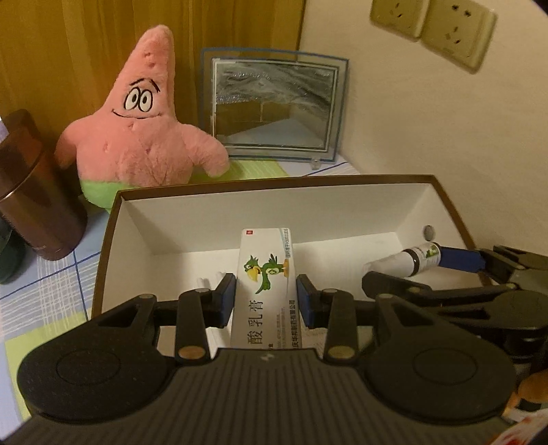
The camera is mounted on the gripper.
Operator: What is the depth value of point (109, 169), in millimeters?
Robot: 239 millimeters
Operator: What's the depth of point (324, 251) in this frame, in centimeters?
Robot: 31.7 centimeters
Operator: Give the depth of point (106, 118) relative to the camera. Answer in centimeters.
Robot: 24.0 centimeters
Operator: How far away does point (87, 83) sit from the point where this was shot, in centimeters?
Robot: 24.0 centimeters
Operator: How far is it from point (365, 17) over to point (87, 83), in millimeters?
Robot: 395 millimeters
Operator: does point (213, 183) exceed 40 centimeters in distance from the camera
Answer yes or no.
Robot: No
